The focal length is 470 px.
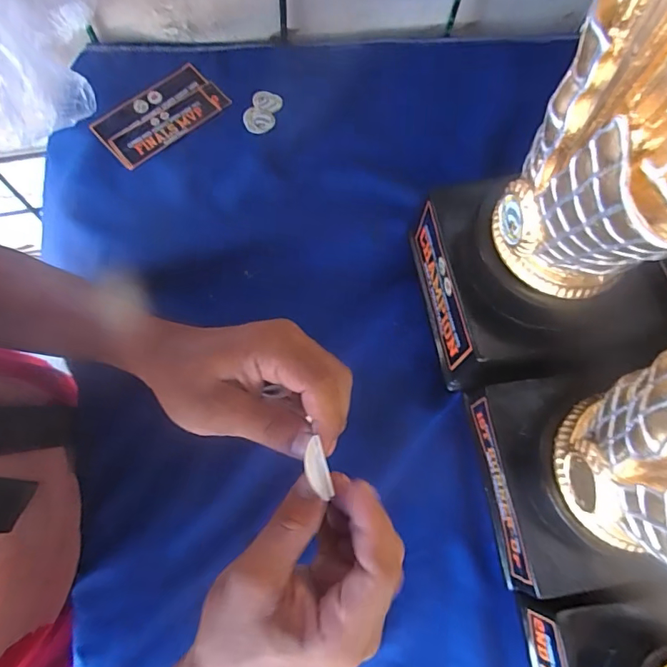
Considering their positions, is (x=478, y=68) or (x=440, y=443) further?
(x=478, y=68)

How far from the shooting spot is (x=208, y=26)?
0.538 meters

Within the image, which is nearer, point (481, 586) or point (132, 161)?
point (481, 586)

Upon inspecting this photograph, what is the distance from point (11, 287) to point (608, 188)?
375 millimetres

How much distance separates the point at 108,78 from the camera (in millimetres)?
524

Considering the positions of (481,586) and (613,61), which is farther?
(481,586)

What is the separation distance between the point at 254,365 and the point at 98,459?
0.328m

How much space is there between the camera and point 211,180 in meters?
0.504

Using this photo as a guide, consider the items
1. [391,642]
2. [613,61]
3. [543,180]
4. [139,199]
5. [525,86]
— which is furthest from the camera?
[525,86]

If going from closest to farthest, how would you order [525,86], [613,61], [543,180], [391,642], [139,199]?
[613,61], [543,180], [391,642], [139,199], [525,86]

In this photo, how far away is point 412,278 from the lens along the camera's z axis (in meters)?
0.486

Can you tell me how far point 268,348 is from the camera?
0.258 meters

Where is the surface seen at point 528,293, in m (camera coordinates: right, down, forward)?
(0.150, -0.031, 0.365)

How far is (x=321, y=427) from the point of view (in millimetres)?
253

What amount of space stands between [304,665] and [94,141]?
52.8cm

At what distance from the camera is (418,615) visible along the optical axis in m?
0.391

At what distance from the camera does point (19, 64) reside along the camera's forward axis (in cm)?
37.8

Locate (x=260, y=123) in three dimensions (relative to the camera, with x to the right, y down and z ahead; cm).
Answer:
(-8.3, -23.8, 53.9)

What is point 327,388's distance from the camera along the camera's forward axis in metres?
0.252

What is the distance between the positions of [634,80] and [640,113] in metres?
0.015

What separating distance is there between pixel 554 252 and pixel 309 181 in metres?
0.285

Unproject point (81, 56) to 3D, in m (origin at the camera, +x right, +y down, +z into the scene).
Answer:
(-0.277, -0.304, 0.521)

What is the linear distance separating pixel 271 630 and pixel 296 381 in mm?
118
